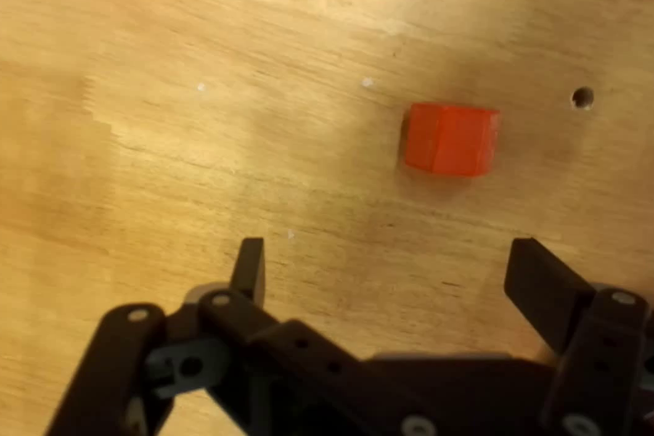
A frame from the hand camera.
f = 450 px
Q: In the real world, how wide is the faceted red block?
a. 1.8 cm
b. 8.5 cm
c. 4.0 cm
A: c.
